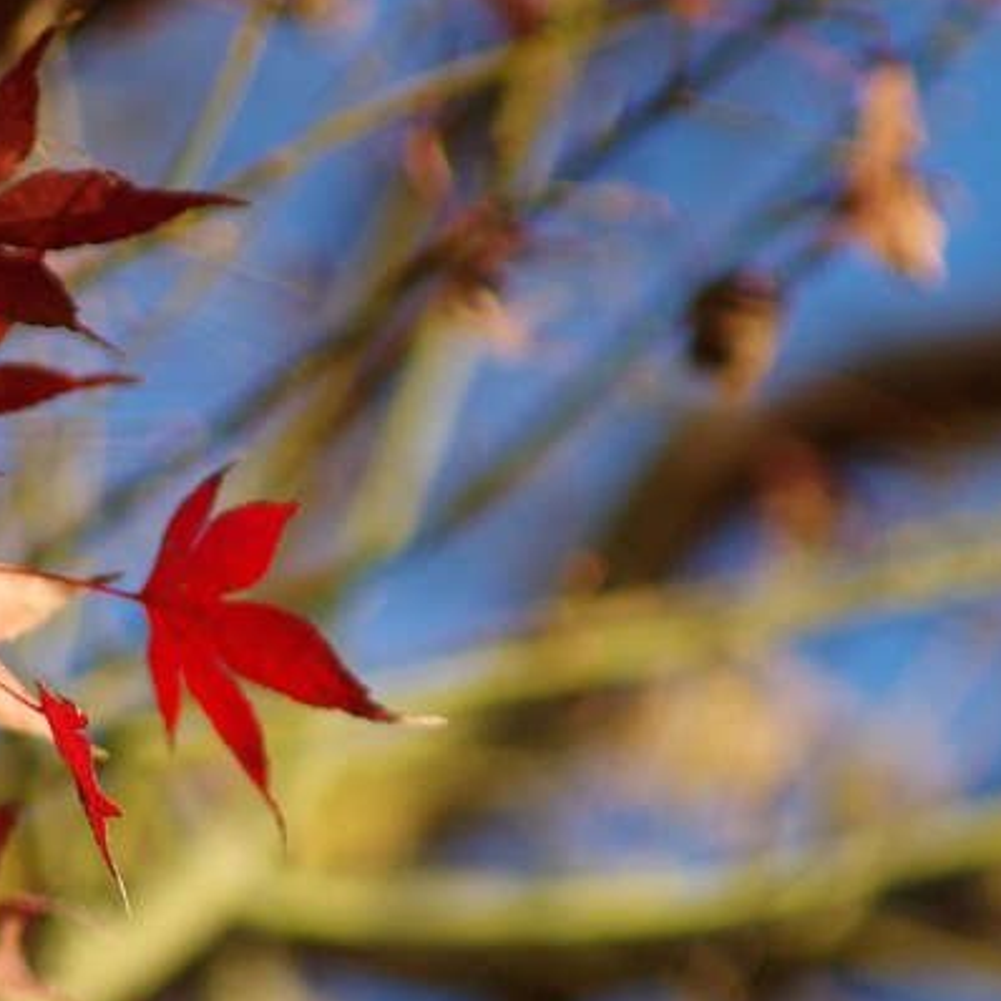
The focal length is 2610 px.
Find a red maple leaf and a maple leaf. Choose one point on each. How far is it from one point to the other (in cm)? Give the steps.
Red maple leaf: pixel (13, 204), depth ≈ 37.2 cm
Maple leaf: pixel (235, 630), depth ≈ 39.0 cm
Gap across the image ≈ 6.7 cm
Depth gap = 39.0 − 37.2 = 1.8 cm
Distance = √(gap across the image² + depth gap²) = √(6.7² + 1.8²) = 6.9 cm
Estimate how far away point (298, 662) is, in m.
0.385
